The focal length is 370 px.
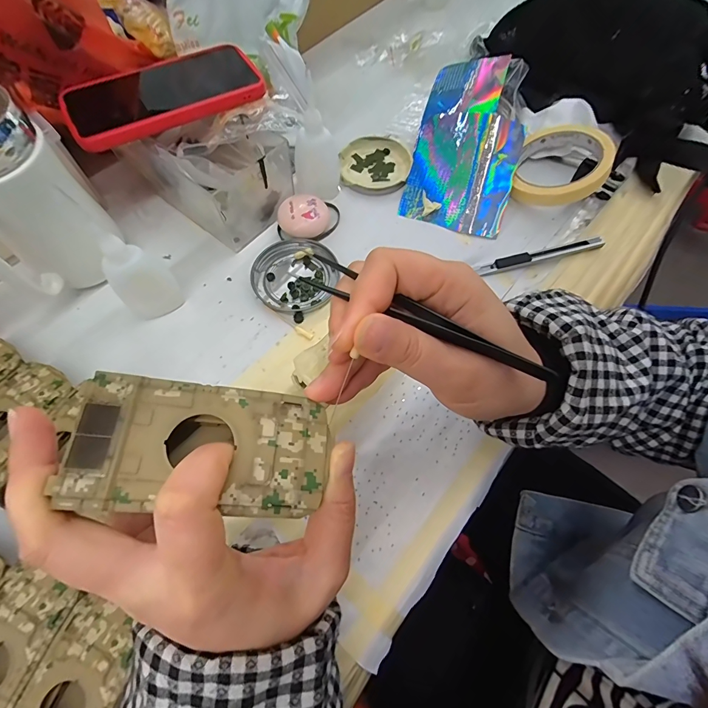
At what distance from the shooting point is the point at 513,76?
368 mm

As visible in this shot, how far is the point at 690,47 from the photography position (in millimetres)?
376

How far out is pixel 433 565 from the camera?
0.843ft

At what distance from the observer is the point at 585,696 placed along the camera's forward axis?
0.209m

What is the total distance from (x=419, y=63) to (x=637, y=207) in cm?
32.3

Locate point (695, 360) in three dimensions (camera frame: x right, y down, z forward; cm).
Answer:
(24.3, 0.5, 26.3)

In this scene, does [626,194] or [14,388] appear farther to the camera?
[626,194]

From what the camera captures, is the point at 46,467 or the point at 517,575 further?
the point at 517,575

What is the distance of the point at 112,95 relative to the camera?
34.7 cm

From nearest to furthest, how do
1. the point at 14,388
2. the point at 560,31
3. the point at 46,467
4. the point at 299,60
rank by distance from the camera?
the point at 46,467 < the point at 14,388 < the point at 299,60 < the point at 560,31

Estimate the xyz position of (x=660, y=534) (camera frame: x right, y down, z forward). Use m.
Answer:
(0.186, 0.109, 0.224)

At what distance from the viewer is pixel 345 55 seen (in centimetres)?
48.7

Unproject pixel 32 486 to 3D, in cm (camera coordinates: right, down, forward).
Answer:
(-11.0, 4.5, 12.6)

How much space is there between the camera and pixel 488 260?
35.6cm

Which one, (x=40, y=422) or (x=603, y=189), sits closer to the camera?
(x=40, y=422)

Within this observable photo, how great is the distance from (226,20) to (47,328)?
0.349m

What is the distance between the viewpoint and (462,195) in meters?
0.373

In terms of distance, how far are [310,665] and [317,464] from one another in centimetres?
8.2

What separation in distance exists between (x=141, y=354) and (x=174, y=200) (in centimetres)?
17.9

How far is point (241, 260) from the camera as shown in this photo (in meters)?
0.353

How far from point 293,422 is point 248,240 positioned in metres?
0.258

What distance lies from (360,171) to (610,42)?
12.03 inches

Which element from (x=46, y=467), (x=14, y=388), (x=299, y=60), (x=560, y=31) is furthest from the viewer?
(x=560, y=31)
